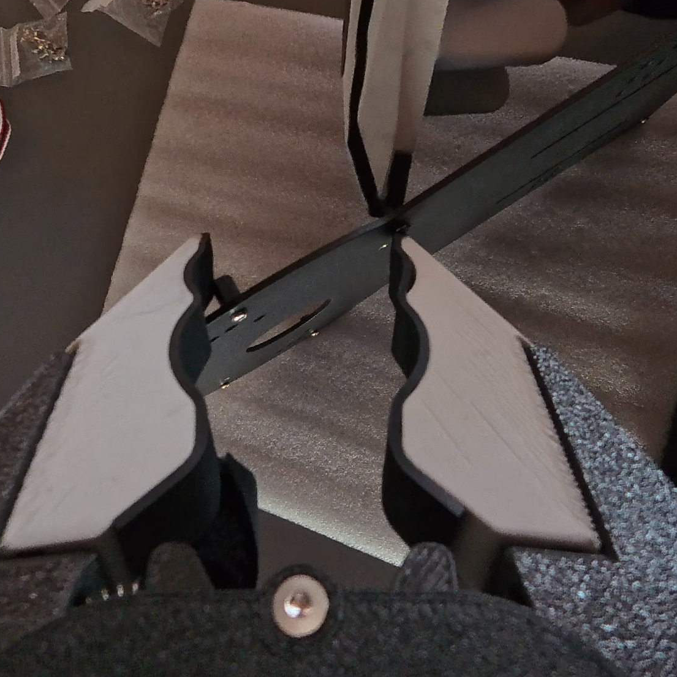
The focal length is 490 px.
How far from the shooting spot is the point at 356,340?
0.28 m

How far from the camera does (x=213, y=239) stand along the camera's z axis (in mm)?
284

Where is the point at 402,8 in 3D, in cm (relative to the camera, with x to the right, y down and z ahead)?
(1.7, -8.8, 12.3)

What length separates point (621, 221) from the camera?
254 mm

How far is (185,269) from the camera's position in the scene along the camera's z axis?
0.370ft

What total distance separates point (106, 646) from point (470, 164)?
13.8 cm

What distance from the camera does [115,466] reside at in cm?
7.1

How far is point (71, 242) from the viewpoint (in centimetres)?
29.9

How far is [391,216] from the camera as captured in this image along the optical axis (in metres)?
0.14

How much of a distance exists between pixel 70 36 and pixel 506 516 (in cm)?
37.4

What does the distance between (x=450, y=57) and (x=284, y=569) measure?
26.3 cm

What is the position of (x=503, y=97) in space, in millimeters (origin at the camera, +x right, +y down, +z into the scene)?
(58, -87, 170)

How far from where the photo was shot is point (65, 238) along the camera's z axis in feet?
0.98

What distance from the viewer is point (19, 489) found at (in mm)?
67

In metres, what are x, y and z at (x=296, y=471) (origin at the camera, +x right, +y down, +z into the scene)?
(-0.025, 0.071, 0.283)
